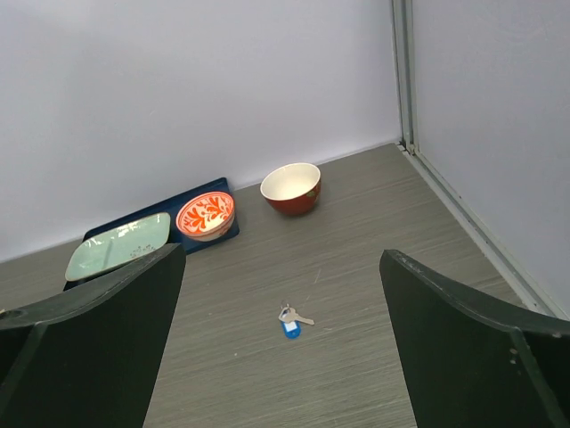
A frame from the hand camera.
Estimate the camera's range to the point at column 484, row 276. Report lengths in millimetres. Around 459mm
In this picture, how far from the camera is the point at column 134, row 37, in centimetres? Around 62.5cm
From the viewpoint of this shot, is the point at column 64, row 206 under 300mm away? No
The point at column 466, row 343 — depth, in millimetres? Around 80mm
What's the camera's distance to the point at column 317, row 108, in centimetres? Around 74.4cm
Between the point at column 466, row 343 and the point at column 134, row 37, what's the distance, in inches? Around 28.4in
